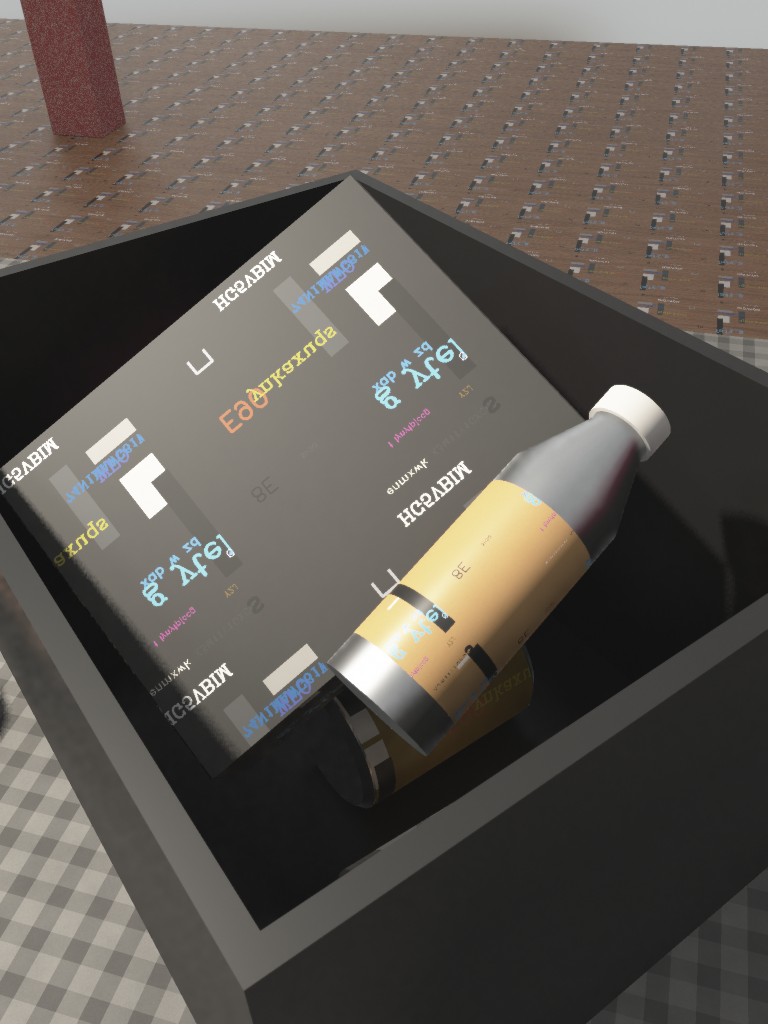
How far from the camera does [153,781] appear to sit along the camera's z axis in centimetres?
24.8

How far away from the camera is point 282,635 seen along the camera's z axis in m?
0.396

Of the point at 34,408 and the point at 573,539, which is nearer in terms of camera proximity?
the point at 573,539

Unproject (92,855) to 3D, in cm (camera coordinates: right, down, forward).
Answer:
(-14.7, 17.3, 47.3)

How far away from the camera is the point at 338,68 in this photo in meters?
3.971

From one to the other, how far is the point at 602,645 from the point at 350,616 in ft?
0.717

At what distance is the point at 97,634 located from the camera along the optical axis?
1.923 ft

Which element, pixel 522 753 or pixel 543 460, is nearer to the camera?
pixel 543 460

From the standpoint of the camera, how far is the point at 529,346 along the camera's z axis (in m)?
0.502

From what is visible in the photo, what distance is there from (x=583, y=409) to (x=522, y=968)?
274 mm

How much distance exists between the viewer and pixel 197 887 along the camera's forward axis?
225mm

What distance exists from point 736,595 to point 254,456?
9.29 inches

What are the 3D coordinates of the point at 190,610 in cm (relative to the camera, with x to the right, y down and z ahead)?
(-8.3, 4.2, 40.3)

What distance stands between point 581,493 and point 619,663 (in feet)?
0.772

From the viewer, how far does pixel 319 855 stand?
46.6cm

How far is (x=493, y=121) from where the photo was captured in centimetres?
338.0
